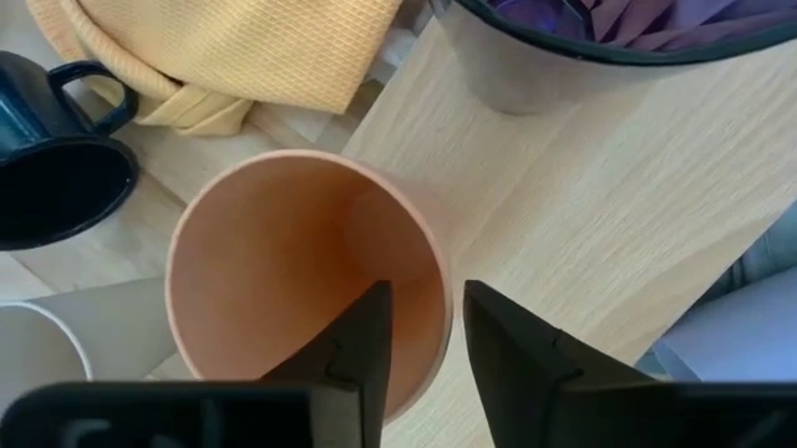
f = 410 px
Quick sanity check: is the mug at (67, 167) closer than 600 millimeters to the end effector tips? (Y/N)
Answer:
Y
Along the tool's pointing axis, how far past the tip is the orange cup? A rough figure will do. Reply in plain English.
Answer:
About 57 millimeters along the axis.
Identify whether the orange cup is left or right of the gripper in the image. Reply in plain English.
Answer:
Left, no doubt.
